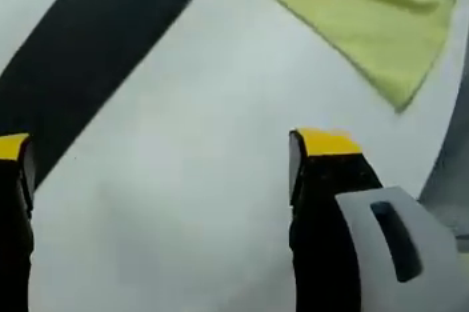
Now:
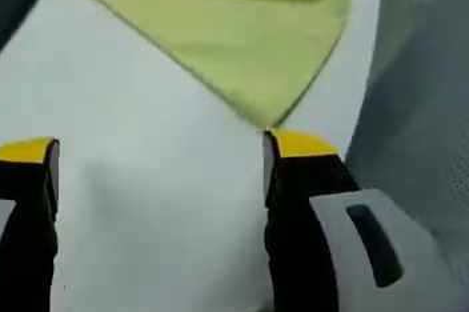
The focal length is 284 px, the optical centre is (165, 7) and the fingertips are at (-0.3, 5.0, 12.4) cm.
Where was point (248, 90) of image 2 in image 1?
[385, 79]
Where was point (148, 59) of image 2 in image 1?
[309, 48]
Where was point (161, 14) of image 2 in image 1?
[321, 8]
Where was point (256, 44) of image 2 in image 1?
[390, 43]
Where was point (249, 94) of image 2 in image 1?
[386, 83]
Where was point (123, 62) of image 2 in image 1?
[284, 48]
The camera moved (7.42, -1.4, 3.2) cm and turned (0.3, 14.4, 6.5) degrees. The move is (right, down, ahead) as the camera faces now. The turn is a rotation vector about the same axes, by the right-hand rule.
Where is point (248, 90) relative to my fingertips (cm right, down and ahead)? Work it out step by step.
Match in image 1: (385, 79)
Lens distortion: too large to triangulate
Estimated depth ≈ 15.8 cm
Right of the camera ≈ 4.9 cm
Down from the camera ≈ 4.9 cm
From the fingertips = (right, down, depth) − fingertips = (4.9, 4.9, 15.8) − (-0.3, 5.0, 12.4) = (5.2, -0.1, 3.4) cm
Between the fingers? no
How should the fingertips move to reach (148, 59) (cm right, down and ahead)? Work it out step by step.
Match in image 1: (309, 48)
Lens distortion: too large to triangulate
Estimated depth ≈ 18.0 cm
Right of the camera = (x − centre x) × depth ÷ focal length = (148 − 165) × 18.0 ÷ 284 = -1.1 cm
Down from the camera = (y − centre y) × depth ÷ focal length = (59 − 7) × 18.0 ÷ 284 = 3.3 cm
From the fingertips = (right, down, depth) − fingertips = (-1.1, 3.3, 18.0) − (-0.3, 5.0, 12.4) = (-0.8, -1.7, 5.6) cm
Between the fingers? no
